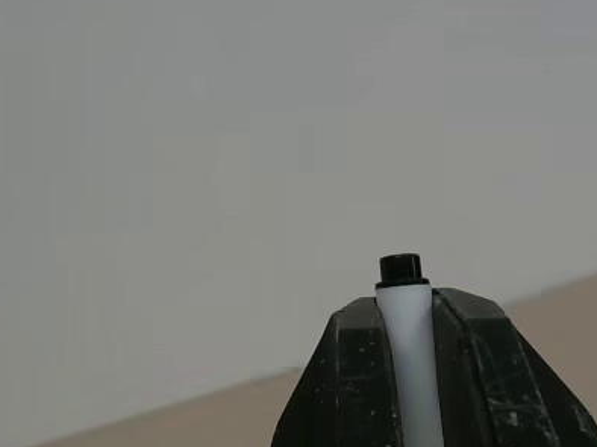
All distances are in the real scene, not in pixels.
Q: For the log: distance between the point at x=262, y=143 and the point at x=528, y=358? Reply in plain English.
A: 51.9 cm
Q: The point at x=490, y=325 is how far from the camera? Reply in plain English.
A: That's 7.6 cm.
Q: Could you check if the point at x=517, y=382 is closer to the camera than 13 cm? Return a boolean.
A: True
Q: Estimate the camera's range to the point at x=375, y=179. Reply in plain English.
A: Approximately 59.5 cm.
